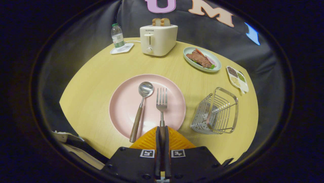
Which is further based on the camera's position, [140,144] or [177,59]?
[177,59]

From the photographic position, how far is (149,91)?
24.2cm

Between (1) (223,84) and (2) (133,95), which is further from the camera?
(1) (223,84)

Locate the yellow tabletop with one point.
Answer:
(88, 89)

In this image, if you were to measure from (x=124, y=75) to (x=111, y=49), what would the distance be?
38.2 cm

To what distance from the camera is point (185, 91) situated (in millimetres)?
264

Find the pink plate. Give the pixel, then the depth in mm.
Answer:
(126,101), 229 mm

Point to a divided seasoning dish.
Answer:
[237,78]

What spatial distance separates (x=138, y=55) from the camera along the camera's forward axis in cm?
35.7

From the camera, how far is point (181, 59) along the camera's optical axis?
0.34m

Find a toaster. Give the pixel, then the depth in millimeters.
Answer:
(158,39), 252 millimeters

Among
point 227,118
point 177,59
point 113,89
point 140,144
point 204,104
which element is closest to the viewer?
point 140,144

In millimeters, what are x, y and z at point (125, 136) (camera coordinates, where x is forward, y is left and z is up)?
(161, 94, -115)

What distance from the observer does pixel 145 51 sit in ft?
1.06

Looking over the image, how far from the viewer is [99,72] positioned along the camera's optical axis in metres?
0.30

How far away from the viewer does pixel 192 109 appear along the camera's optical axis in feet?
0.77

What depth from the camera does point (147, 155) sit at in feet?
0.18

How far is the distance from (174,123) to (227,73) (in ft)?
1.27

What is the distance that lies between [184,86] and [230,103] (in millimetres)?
206

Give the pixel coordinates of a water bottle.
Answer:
(117, 35)

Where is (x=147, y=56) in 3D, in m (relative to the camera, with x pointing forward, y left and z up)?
(0.351, 0.076, 0.209)

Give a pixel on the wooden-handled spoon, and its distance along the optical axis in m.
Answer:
[141,106], 0.209 m

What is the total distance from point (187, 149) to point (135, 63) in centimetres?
37.1
